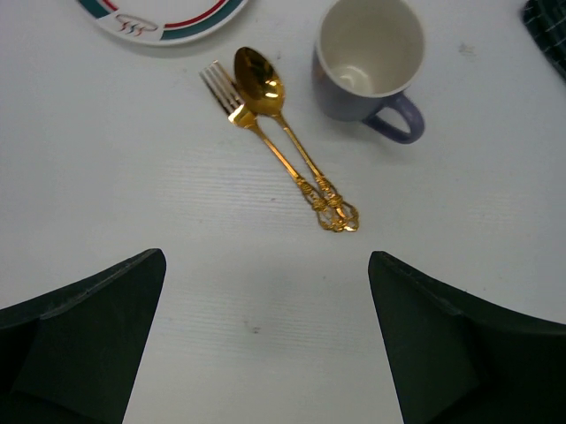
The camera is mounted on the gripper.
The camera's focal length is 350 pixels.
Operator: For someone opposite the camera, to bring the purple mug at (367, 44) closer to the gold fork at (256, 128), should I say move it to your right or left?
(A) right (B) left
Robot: (A) right
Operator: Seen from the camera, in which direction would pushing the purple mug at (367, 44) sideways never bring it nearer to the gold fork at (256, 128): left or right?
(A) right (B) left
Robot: (A) right
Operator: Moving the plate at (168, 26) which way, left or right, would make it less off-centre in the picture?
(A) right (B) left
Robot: (A) right
